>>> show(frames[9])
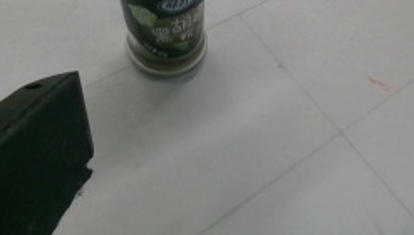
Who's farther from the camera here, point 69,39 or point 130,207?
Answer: point 69,39
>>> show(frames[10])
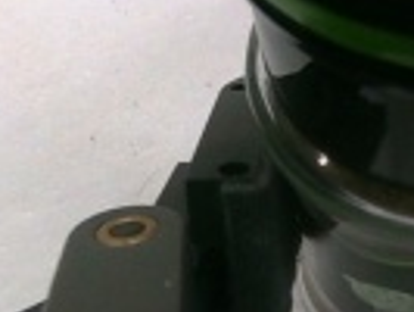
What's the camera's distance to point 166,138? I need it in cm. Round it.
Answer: 16
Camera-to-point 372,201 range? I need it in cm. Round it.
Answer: 6
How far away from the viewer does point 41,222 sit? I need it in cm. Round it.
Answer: 16
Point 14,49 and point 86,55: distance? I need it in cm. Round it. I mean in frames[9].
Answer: 4
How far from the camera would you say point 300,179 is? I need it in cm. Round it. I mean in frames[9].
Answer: 17
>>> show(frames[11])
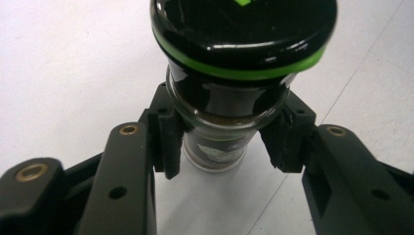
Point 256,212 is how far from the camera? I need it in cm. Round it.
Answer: 13
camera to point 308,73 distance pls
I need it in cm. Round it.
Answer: 17
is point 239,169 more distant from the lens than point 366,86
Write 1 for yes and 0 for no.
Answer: 0
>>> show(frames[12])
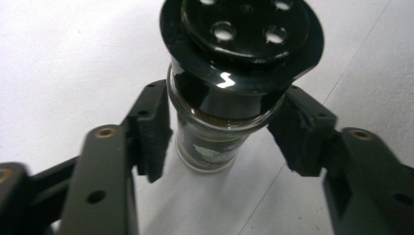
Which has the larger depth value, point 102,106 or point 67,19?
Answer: point 67,19
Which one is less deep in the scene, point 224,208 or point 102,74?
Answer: point 224,208
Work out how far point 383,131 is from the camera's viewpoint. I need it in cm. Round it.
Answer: 16
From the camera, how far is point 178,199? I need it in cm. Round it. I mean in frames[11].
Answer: 13
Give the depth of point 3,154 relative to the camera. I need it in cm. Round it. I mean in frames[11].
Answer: 13
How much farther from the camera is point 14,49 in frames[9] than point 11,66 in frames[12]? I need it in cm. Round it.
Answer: 4
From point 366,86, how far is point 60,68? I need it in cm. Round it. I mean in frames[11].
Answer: 24
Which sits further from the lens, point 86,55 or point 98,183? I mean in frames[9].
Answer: point 86,55
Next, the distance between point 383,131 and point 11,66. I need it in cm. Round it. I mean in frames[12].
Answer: 29
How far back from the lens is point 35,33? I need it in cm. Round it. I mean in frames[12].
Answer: 17
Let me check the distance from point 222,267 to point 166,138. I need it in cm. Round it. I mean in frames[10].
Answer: 9
